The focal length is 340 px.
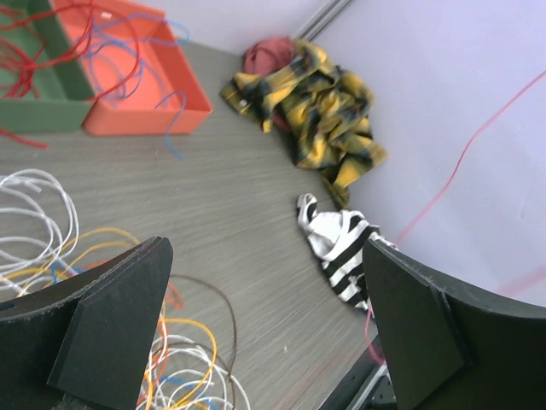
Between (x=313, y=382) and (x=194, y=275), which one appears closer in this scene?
(x=194, y=275)

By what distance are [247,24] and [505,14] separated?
0.495 metres

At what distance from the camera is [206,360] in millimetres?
392

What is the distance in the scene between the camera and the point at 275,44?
2.546 ft

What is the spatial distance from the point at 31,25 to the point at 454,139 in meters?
0.739

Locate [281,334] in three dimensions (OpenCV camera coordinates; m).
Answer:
(0.012, 0.189, 0.497)

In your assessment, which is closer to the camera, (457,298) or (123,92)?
(457,298)

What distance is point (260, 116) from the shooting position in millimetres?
705

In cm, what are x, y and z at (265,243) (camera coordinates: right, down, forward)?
(-1.3, 6.1, 56.4)

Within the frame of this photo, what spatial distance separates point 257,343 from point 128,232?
0.226m

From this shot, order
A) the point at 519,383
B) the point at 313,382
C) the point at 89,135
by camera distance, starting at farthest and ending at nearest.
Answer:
the point at 313,382 → the point at 89,135 → the point at 519,383

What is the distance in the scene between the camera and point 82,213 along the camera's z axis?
37.5 centimetres

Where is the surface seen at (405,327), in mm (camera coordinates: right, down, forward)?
(41, 37, 103)

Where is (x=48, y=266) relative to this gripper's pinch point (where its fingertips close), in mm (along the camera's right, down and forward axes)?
(-219, 40, 178)

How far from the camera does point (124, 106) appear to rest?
487 millimetres

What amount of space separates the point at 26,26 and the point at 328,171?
1.975 feet

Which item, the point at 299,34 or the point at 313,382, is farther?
the point at 299,34

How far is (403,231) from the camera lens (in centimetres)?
76.8

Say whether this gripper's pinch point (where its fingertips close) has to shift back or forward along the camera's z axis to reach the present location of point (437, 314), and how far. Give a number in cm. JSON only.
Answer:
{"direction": "back", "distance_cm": 6.5}

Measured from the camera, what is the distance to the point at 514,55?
0.605 metres

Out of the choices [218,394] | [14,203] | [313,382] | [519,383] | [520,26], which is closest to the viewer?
[519,383]

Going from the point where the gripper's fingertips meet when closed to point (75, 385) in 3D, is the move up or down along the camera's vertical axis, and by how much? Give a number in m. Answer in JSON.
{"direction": "down", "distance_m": 0.023}

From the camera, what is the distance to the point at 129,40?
21.78 inches

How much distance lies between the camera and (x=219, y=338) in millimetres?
423

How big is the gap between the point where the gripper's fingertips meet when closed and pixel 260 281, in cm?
37.9

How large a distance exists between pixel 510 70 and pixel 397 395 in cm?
71.1

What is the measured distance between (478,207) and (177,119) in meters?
0.599
